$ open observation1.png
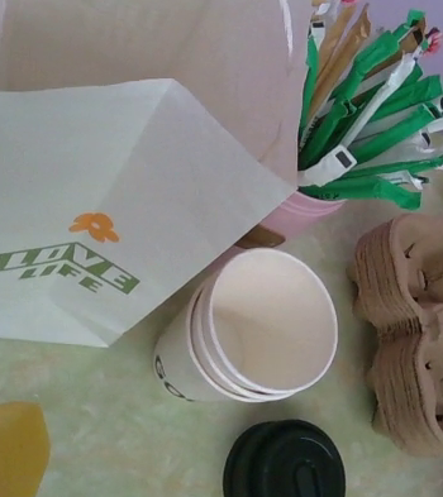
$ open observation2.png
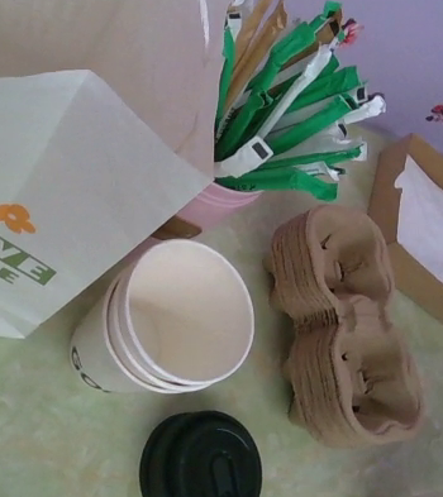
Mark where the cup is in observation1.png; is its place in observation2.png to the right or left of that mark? left
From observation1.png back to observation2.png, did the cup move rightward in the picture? no
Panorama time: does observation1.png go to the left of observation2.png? yes
